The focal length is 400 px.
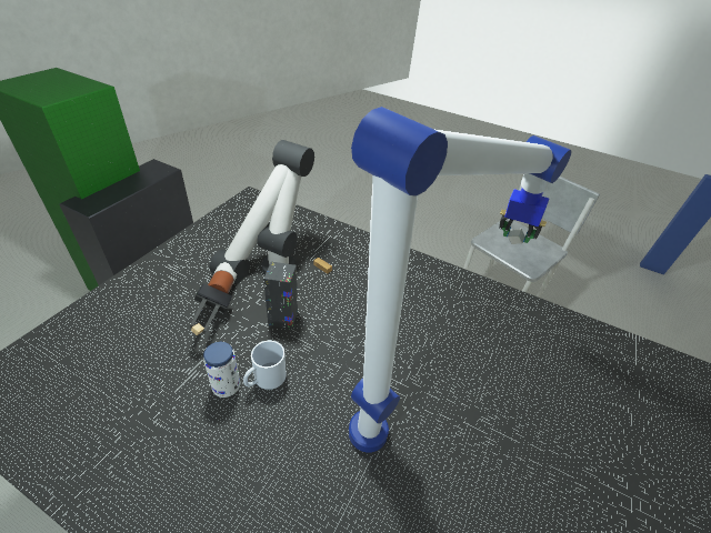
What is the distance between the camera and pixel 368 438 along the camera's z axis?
3.087 ft

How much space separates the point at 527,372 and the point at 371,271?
0.806 metres

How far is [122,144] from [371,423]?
1792 millimetres

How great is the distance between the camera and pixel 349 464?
0.927 metres

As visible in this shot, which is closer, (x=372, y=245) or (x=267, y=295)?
(x=372, y=245)

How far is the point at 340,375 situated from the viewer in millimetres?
1098

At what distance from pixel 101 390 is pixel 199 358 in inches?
9.30

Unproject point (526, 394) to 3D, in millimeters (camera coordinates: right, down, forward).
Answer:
(463, 349, 1100)

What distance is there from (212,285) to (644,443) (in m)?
1.230

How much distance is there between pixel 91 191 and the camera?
6.136 ft

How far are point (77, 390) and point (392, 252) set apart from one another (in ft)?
3.102

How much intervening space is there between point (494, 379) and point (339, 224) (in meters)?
0.814

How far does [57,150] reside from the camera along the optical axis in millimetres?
1695

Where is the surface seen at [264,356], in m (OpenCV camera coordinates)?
(-0.242, 0.242, 1.083)

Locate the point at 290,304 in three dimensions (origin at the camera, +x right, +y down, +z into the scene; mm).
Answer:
(-181, 107, 1129)

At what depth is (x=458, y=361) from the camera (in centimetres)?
116.4

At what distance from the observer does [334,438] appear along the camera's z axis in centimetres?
97.0

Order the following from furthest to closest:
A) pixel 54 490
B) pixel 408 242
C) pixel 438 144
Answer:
1. pixel 54 490
2. pixel 408 242
3. pixel 438 144

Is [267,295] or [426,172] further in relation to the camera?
[267,295]

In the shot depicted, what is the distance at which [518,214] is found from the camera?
37.19 inches

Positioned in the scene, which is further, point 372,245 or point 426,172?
point 372,245

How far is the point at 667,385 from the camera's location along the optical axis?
1158mm

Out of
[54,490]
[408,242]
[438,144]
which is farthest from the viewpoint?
[54,490]
